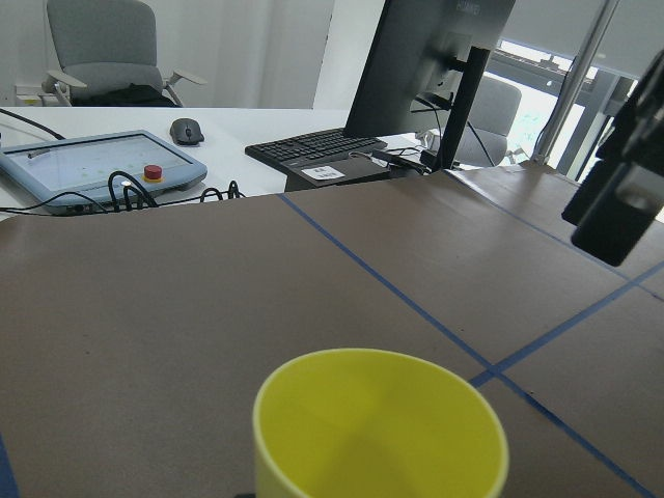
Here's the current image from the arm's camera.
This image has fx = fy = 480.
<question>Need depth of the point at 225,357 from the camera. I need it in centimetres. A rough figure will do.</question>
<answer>42 centimetres</answer>
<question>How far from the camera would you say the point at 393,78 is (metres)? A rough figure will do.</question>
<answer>0.90 metres</answer>
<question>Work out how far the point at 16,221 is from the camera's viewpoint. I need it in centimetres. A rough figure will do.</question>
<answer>51 centimetres</answer>
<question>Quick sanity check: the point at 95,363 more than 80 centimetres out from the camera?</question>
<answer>No</answer>
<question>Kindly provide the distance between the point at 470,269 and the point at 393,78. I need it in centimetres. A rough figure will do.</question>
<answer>44 centimetres</answer>
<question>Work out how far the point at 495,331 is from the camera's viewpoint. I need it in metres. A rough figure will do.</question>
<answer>0.54 metres</answer>
